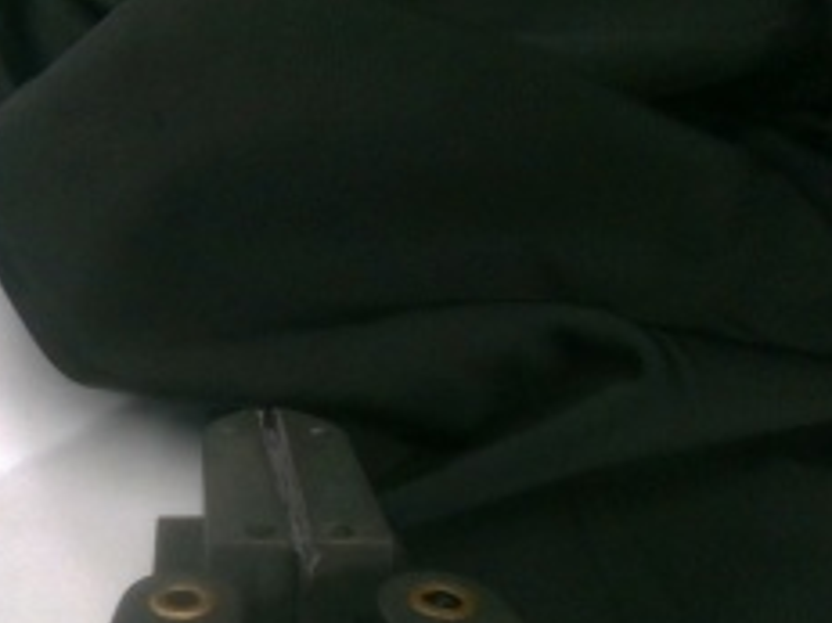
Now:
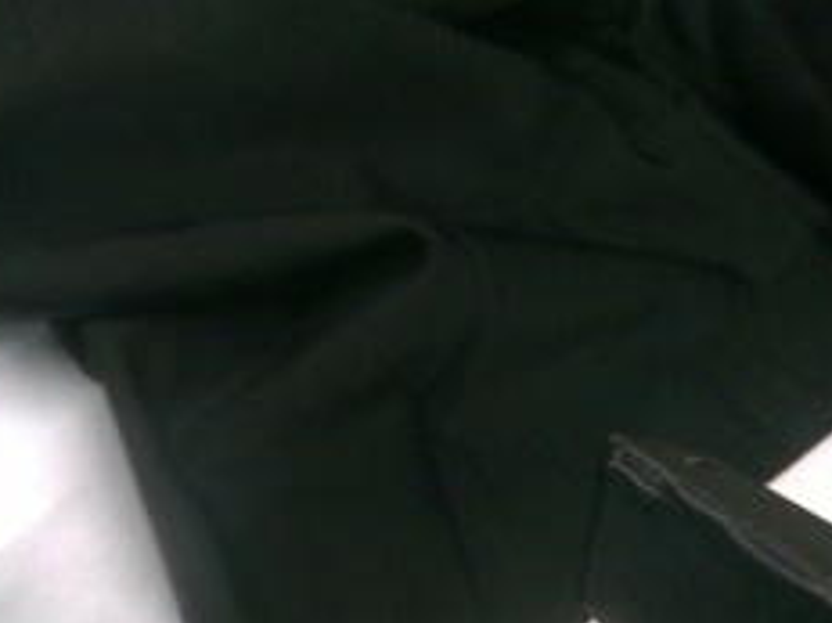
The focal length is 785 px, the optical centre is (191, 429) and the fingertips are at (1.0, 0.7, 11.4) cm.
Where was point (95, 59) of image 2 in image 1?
[278, 125]
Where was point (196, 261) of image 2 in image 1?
[369, 353]
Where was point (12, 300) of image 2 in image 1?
[177, 389]
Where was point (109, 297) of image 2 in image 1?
[284, 390]
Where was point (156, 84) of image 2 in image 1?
[339, 155]
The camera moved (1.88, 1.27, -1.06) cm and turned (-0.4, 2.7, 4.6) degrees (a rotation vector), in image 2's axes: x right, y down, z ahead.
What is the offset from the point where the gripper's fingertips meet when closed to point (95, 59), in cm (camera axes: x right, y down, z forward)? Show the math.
In image 1: (278, 125)
Lens distortion: small
Without the rotation = (278, 125) rotated by (0.4, -2.7, -4.6) degrees = (216, 115)
Shift in x = 216 - 95 = 121 px
Pixels from centre = 216 - 191 = 25 px
Depth = (focal length × move right - pixels from centre × move ahead) / shift = (785 × 1.88 - 25 × (-1.06)) / 121 = (1475.8 - (-26.5)) / 121 = 1502.3 / 121 = 12.4 cm
Right of the camera = (x - centre x) × depth / focal length = (95 - 191) × 12.4 / 785 = -1.5 cm
Down from the camera = (y - centre y) × depth / focal length = (59 - 429) × 12.4 / 785 = -5.8 cm
From the fingertips = (right, down, depth) - fingertips = (-1.5, -5.8, 12.4) - (1.0, 0.7, 11.4) = (-2.5, -6.5, 1.0) cm
Would closing now pinch that exact spot? no
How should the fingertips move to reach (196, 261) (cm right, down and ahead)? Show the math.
In image 1: (369, 353)
Lens distortion: small
Without the rotation = (369, 353) rotated by (0.4, -2.7, -4.6) degrees = (324, 336)
Shift in x = 324 - 196 = 128 px
Pixels from centre = 324 - 191 = 133 px
Depth = (focal length × move right - pixels from centre × move ahead) / shift = (785 × 1.88 - 133 × (-1.06)) / 128 = (1475.8 - (-140.98)) / 128 = 1616.78 / 128 = 12.6 cm
Right of the camera = (x - centre x) × depth / focal length = (196 - 191) × 12.6 / 785 = 0.1 cm
Down from the camera = (y - centre y) × depth / focal length = (261 - 429) × 12.6 / 785 = -2.7 cm
From the fingertips = (right, down, depth) - fingertips = (0.1, -2.7, 12.6) - (1.0, 0.7, 11.4) = (-0.9, -3.4, 1.2) cm
Would closing now pinch that exact spot? no
